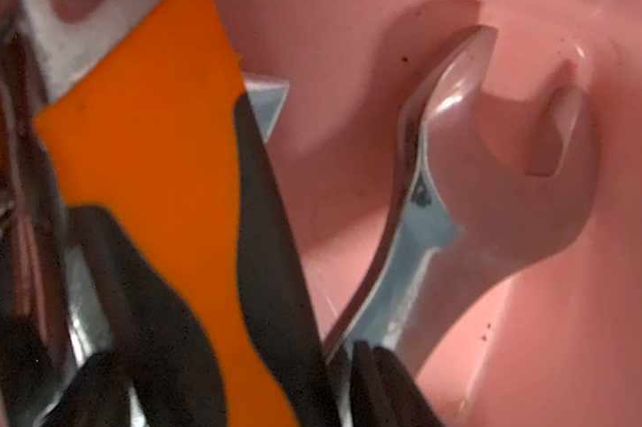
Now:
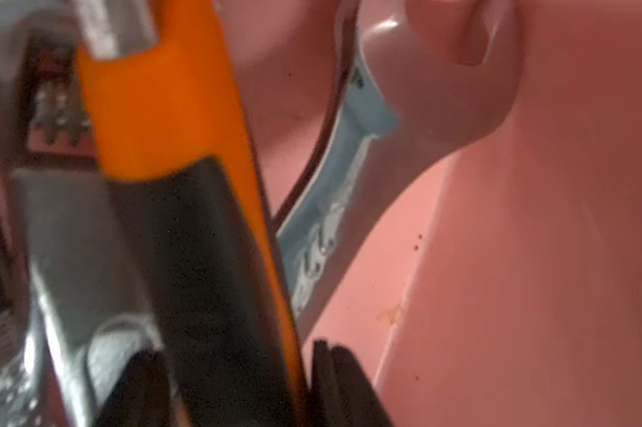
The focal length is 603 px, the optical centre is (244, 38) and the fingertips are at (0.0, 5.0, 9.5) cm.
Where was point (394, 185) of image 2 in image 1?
[456, 305]
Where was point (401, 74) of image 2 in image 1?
[464, 182]
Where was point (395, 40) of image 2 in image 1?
[459, 144]
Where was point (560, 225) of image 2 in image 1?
out of view
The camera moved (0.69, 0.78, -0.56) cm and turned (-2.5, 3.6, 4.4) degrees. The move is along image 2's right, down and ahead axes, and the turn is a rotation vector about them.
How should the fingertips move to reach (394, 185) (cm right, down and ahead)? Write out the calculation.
Same point in image 1: (456, 305)
Lens distortion: small, but non-square pixels can throw off triangulation
Depth: about 12.2 cm
Right of the camera: about 3.0 cm
Down from the camera: about 2.8 cm
From the fingertips = (right, down, depth) - fingertips = (3.0, 2.8, 12.2) - (0.0, 5.0, 9.5) = (3.0, -2.2, 2.7) cm
Would the fingertips close on that exact spot? no
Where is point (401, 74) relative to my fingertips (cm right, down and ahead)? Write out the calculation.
Same point in image 1: (464, 182)
Lens distortion: small, but non-square pixels can throw off triangulation
Depth: about 12.2 cm
Right of the camera = (x - centre x) * depth / focal length = (401 - 244) * 12.2 / 603 = 3.2 cm
Down from the camera = (y - centre y) * depth / focal length = (74 - 38) * 12.2 / 603 = 0.7 cm
From the fingertips = (right, down, depth) - fingertips = (3.2, 0.7, 12.2) - (0.0, 5.0, 9.5) = (3.2, -4.3, 2.7) cm
Would the fingertips close on that exact spot? no
